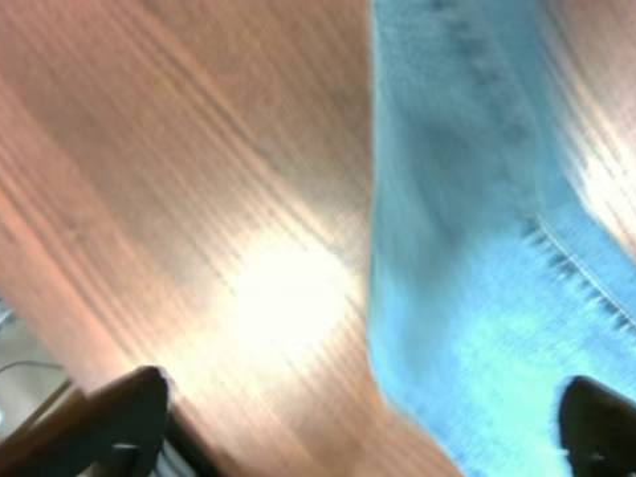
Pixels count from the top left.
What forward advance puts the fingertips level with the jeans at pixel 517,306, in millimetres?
142 millimetres.
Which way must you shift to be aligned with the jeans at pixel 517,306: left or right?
Right.
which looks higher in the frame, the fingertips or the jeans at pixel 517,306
The jeans at pixel 517,306.
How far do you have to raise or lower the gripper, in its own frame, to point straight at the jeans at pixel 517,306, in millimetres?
Down 76 millimetres.
